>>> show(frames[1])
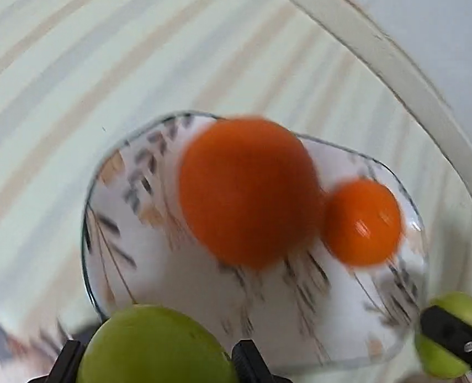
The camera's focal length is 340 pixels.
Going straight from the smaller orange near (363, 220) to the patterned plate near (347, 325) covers 8.6 centimeters.
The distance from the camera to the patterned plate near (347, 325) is 23.6 centimeters.
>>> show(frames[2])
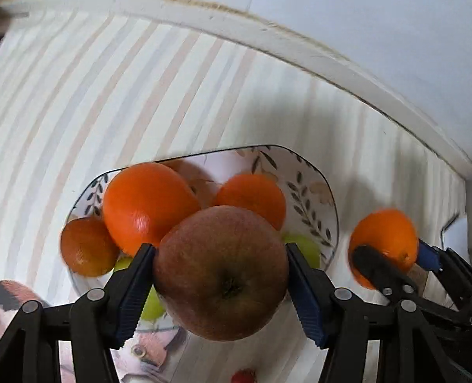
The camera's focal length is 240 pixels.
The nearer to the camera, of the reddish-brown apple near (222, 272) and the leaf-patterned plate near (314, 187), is the reddish-brown apple.
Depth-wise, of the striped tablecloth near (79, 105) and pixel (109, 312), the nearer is pixel (109, 312).
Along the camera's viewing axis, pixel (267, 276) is 8.8 centimeters out.
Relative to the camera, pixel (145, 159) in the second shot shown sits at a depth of 23.9 centimeters.
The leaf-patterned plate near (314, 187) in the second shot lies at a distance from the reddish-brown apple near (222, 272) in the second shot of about 18.6 centimeters.
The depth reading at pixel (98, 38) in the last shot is 24.8 centimeters.
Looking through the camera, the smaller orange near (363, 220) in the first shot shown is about 20.8 centimeters away.
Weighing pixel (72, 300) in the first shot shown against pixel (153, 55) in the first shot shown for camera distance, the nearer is pixel (72, 300) in the first shot shown.
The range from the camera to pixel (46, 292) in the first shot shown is 16.8 centimeters.
